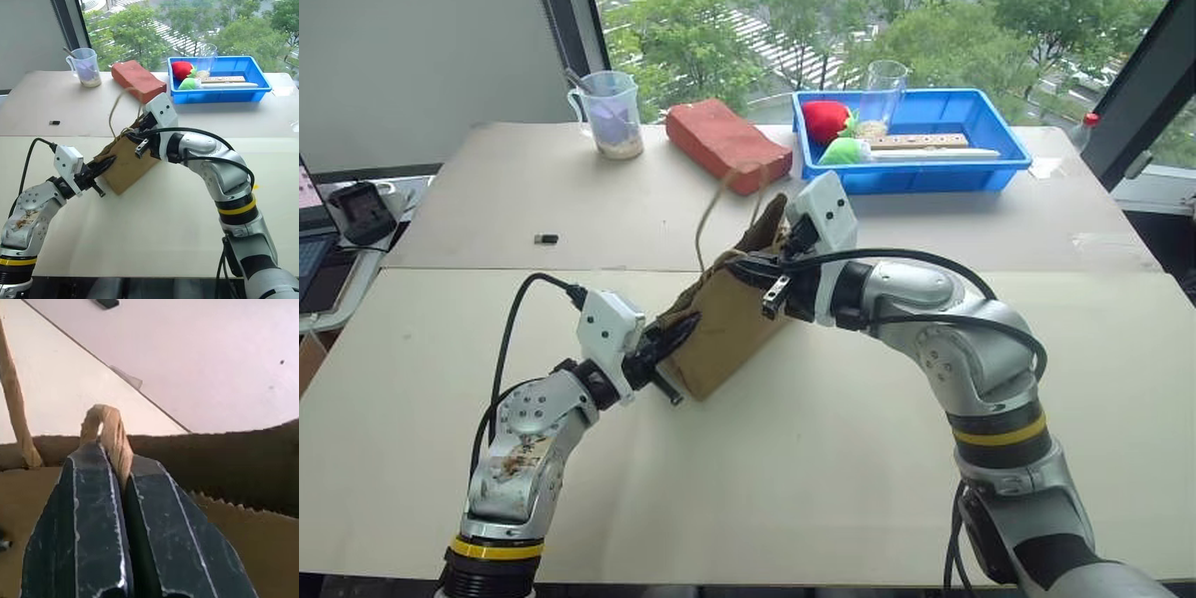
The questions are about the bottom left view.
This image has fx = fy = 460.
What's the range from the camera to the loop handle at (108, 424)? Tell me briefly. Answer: The depth is 94 mm.
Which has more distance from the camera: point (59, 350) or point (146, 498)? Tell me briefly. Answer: Point (59, 350), by depth.
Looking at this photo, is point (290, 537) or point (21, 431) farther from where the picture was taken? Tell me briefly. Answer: Point (21, 431) is farther.
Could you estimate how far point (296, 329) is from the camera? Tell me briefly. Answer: I'd estimate 404 mm.
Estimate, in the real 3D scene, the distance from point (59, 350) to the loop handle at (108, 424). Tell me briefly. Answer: Roughly 309 mm.
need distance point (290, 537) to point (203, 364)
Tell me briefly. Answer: That's roughly 283 mm.
